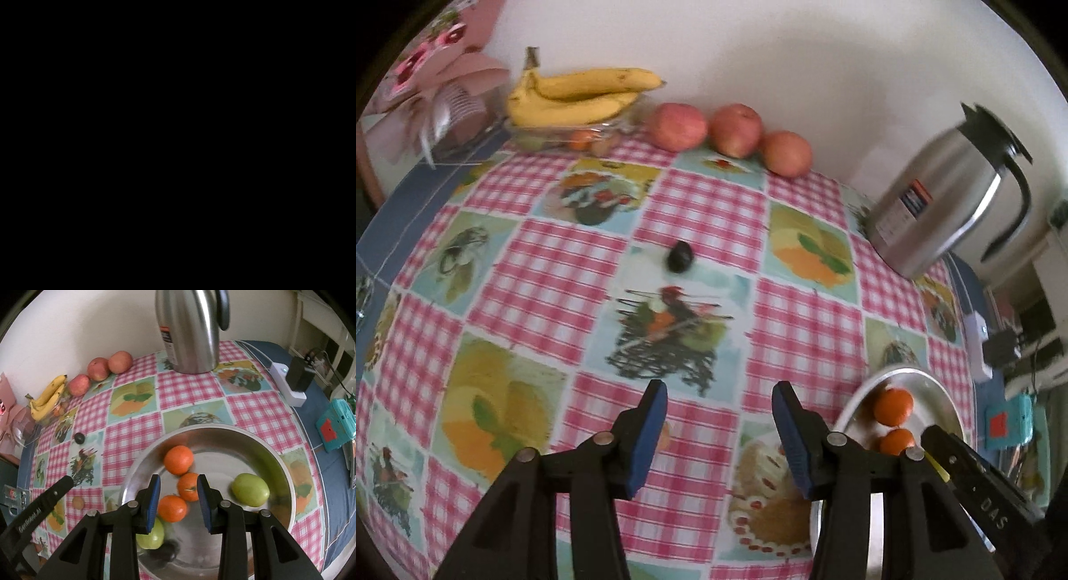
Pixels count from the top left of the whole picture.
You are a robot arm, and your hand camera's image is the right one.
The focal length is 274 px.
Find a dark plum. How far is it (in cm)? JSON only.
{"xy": [680, 255], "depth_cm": 21.9}
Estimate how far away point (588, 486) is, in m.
0.06
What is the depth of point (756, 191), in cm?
30.7
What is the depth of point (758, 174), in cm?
33.3
